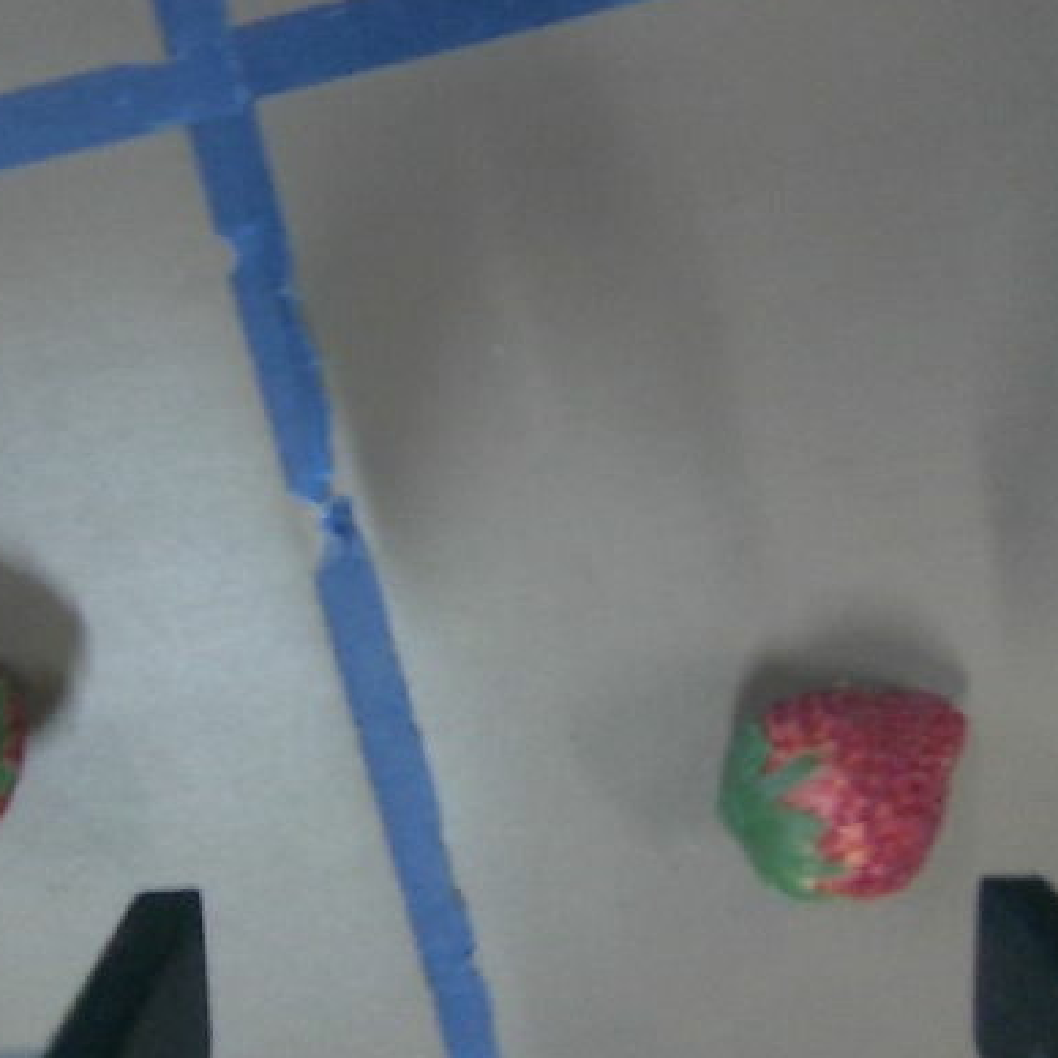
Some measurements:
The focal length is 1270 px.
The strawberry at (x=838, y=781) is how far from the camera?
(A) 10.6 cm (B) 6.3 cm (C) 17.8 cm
(C) 17.8 cm
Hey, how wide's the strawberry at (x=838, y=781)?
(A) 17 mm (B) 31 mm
(B) 31 mm
